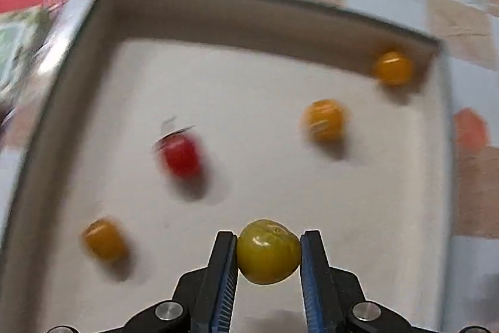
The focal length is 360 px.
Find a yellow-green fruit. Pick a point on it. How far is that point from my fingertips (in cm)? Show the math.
Where the fingertips would meet: at (268, 243), depth ≈ 13.1 cm
Yellow-green fruit: at (267, 260), depth ≈ 11.0 cm
Forward = object depth - fingertip depth = 11.0 - 13.1 = -2.1 cm
Right of the fingertips ≈ 0.0 cm
Down from the fingertips ≈ 0.0 cm
Straight-line distance = √(forward² + right² + down²) = √((-2.1)² + 0.0² + 0.0²) = 2.1 cm
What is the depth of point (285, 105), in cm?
20.5
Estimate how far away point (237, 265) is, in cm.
11.5
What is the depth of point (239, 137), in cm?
19.5
